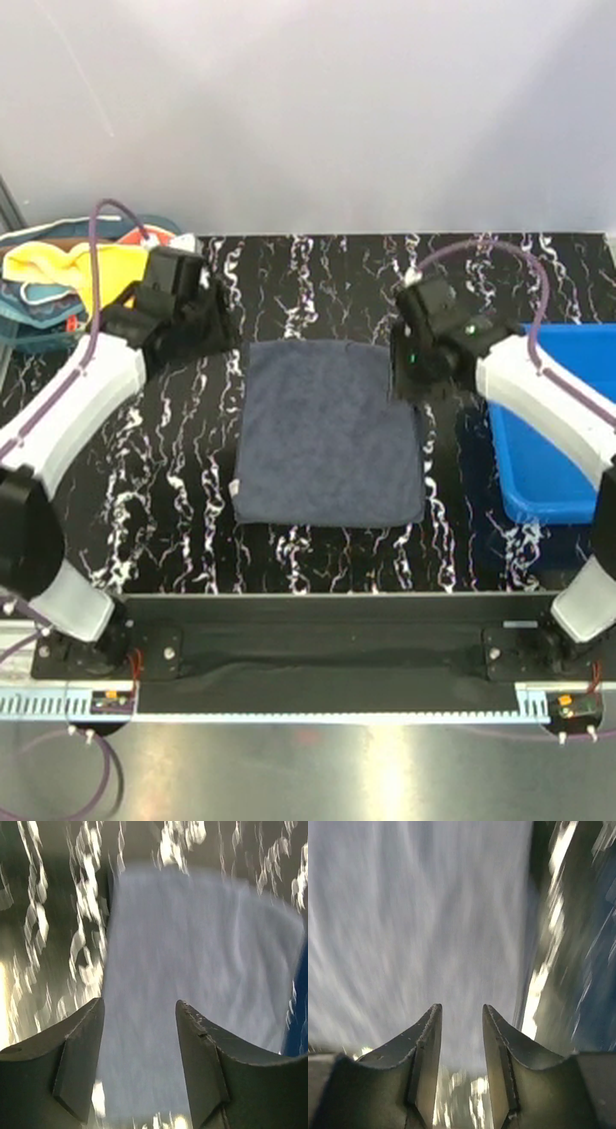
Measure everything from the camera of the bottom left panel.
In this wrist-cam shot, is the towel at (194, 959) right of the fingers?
Yep

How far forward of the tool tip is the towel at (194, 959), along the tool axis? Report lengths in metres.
0.157

